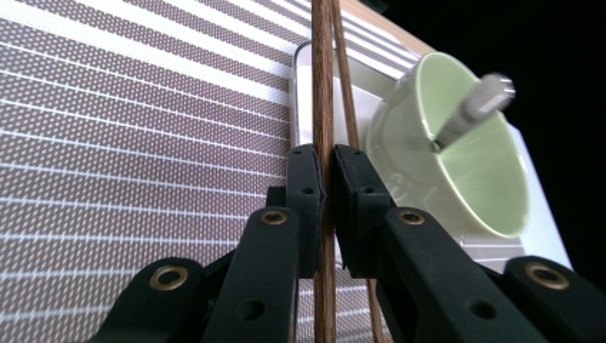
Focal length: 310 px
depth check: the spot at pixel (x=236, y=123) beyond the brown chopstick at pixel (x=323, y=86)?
yes
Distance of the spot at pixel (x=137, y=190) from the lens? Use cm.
12.8 cm
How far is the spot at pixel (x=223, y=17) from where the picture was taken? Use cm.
19.5 cm
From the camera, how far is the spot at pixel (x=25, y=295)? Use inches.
3.9 in
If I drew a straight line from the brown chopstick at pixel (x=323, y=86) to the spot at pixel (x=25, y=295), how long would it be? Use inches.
4.7 in
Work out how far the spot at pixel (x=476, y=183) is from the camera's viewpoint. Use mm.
233 mm
